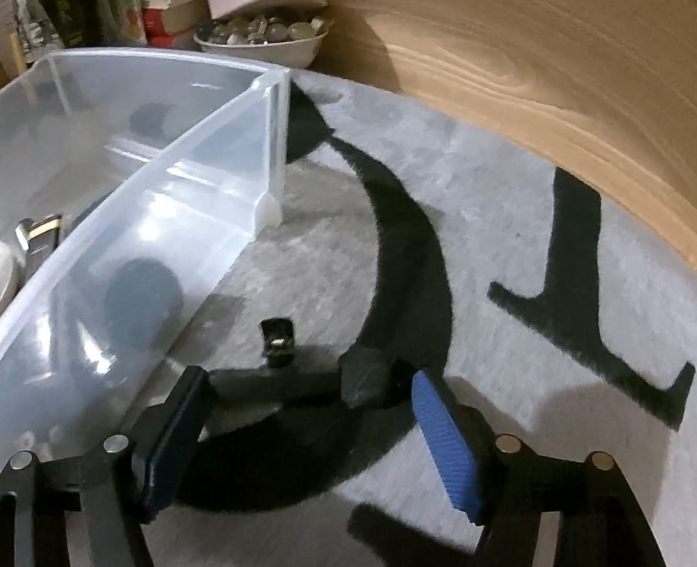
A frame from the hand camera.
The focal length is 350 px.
Given the spot at pixel (204,288) and the spot at pixel (426,509), the farther one from the lens is the spot at pixel (204,288).
The estimated depth of the spot at pixel (307,74) from the camera is 223 mm.
Relative to the camera, the spot at pixel (369,79) is deeper than the spot at pixel (488,188) by 88 mm.
In terms of distance to the camera, between the spot at pixel (131,222) and the spot at pixel (261,472) the larger belongs to the spot at pixel (261,472).
